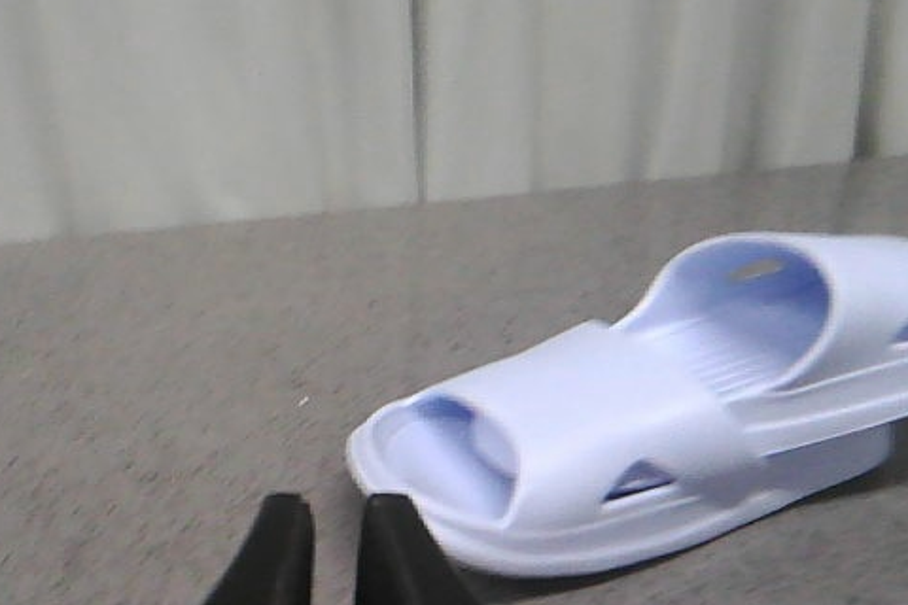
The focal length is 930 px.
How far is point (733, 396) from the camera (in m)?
0.33
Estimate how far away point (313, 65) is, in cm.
62.2
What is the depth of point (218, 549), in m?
0.34
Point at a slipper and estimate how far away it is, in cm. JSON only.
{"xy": [611, 447], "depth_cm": 31.1}
